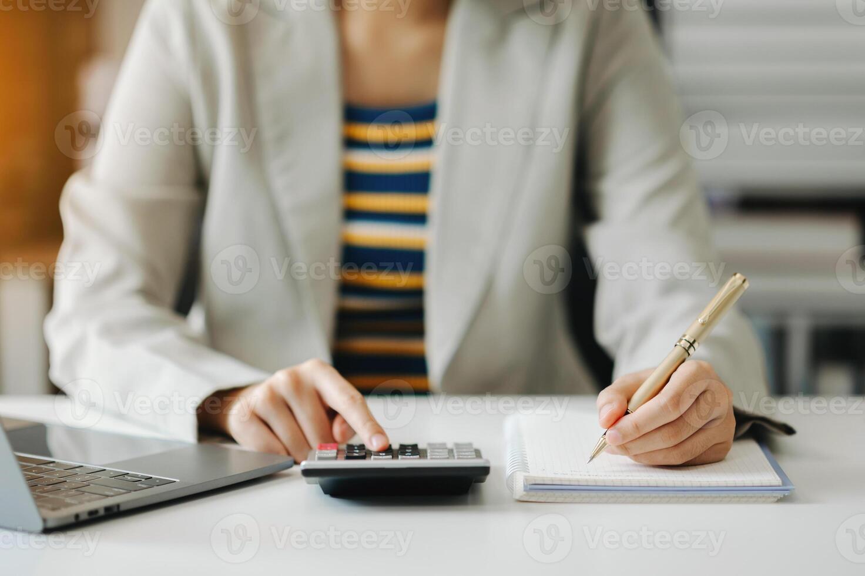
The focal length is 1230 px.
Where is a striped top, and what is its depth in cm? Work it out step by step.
Position in the image: (383, 245)
Opposite edges: (373, 388), (388, 108)
Size in pixels = √((388 - 373)² + (388 - 108)²) = 280 px
True size ≈ 29.5 cm
Depth = focal length · true size / size in pixels = 1230 · 29.5 / 280 = 129.6 cm
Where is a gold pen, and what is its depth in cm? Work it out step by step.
Position in the image: (684, 348)
Opposite edges: (589, 460), (743, 277)
Size in pixels = √((743 - 589)² + (460 - 277)²) = 239 px
True size ≈ 16.3 cm
Depth = focal length · true size / size in pixels = 1230 · 16.3 / 239 = 83.9 cm
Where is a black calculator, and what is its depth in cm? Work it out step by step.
Position in the image: (395, 469)
Opposite edges: (300, 469), (489, 468)
Size in pixels = √((489 - 300)² + (469 - 468)²) = 189 px
True size ≈ 12.0 cm
Depth = focal length · true size / size in pixels = 1230 · 12.0 / 189 = 78.1 cm
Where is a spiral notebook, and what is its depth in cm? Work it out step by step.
Position in the image: (624, 477)
Opposite edges: (507, 456), (793, 485)
Size in pixels = √((793 - 507)² + (485 - 456)²) = 287 px
True size ≈ 19.0 cm
Depth = focal length · true size / size in pixels = 1230 · 19.0 / 287 = 81.4 cm
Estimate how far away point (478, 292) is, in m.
1.243
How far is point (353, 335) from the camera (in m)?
1.306
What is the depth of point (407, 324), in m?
1.307
